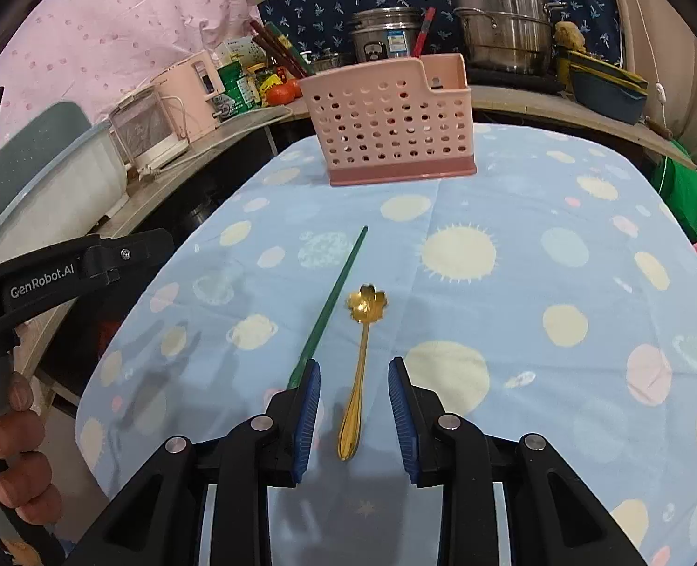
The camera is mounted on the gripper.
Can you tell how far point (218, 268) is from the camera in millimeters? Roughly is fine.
Approx. 293 millimeters.

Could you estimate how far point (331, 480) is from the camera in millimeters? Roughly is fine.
Approx. 130 millimeters.

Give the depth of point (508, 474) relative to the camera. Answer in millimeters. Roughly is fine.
Approx. 59 millimeters.

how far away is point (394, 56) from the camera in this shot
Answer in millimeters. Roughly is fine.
Approx. 654 millimeters.

